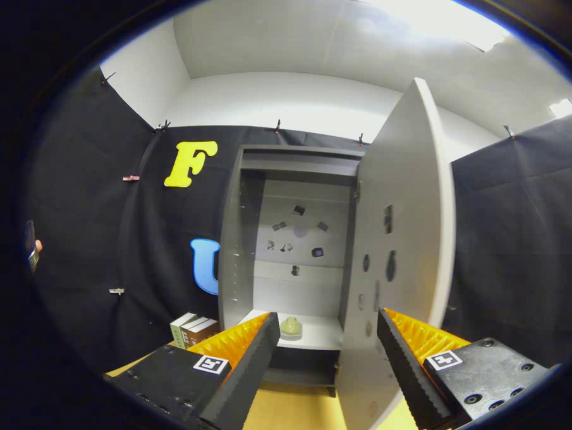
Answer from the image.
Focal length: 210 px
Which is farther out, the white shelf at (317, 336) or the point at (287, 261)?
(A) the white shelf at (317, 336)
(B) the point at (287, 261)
(B) the point at (287, 261)
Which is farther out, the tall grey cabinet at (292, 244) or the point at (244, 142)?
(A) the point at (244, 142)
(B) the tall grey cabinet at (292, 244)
(A) the point at (244, 142)
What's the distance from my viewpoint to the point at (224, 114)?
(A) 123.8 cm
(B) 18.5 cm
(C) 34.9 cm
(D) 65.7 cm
(A) 123.8 cm
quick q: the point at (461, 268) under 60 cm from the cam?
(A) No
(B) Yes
(A) No
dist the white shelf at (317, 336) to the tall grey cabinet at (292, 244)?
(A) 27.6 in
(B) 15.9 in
(B) 15.9 in
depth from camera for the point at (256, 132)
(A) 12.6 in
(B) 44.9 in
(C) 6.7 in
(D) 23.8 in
(B) 44.9 in
